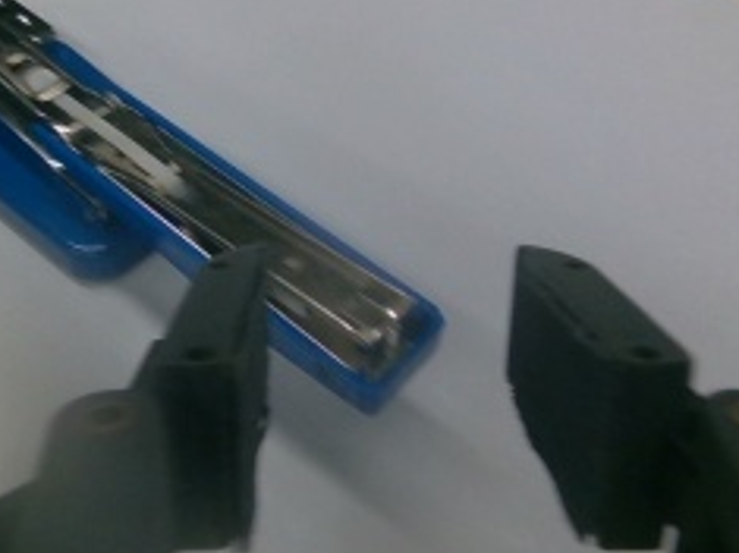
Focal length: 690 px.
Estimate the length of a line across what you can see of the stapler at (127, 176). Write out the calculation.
Real span ≈ 4.8 cm
Edge pixels: (60, 268), (168, 121)
Apparent span = √((168 - 60)² + (268 - 121)²) = 182 px
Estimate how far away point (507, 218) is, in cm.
19.9
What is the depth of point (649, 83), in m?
0.24
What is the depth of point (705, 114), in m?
0.23
